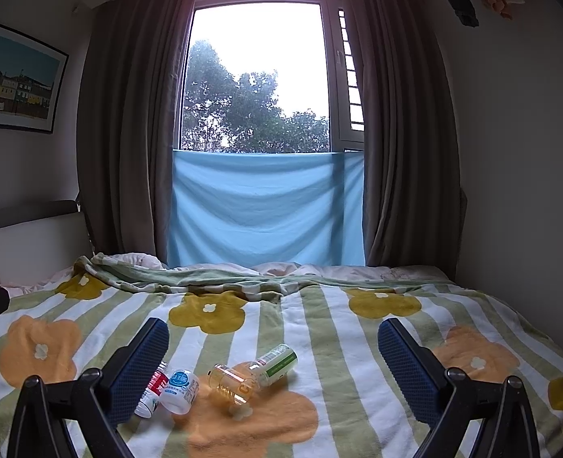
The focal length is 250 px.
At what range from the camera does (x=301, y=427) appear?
0.33m

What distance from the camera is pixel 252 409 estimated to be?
0.37 m

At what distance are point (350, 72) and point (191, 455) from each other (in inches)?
67.86

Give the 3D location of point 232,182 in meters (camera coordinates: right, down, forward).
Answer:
(-0.257, -0.250, 1.296)

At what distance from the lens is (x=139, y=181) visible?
1.04 meters

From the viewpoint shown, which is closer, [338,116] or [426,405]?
[426,405]

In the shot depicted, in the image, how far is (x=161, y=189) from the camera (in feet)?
3.73

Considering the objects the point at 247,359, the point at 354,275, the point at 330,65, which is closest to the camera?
the point at 247,359

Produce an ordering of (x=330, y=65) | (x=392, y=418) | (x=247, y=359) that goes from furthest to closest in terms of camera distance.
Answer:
(x=330, y=65) > (x=247, y=359) > (x=392, y=418)

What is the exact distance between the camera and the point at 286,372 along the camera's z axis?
1.506 ft

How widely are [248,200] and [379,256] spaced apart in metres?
0.74

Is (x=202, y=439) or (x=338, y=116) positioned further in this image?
(x=338, y=116)

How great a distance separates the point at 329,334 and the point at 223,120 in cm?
120.3

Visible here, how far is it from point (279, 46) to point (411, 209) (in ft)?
3.99

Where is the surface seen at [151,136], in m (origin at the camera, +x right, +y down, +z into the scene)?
(-0.633, -0.472, 1.052)

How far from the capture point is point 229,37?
3.937ft

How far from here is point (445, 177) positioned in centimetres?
111.9

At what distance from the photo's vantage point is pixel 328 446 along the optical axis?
0.28 m

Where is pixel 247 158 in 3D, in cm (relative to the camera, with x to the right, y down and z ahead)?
(-17.9, -38.0, 128.9)

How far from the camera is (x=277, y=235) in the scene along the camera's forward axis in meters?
1.34

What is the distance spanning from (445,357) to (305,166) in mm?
1104

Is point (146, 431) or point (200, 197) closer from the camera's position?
point (146, 431)

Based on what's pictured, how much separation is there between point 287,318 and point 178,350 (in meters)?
0.33
